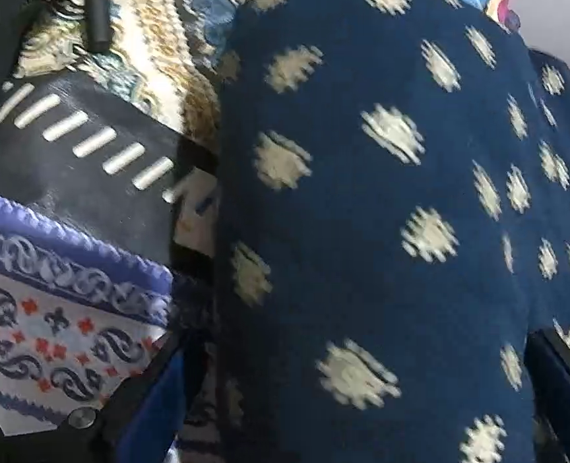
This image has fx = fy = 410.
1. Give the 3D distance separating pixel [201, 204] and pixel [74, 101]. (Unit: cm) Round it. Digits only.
4
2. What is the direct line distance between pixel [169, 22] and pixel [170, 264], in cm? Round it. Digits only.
7
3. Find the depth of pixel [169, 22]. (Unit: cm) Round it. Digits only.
11
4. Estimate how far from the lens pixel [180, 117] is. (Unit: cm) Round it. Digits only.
11
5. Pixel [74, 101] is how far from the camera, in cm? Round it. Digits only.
9
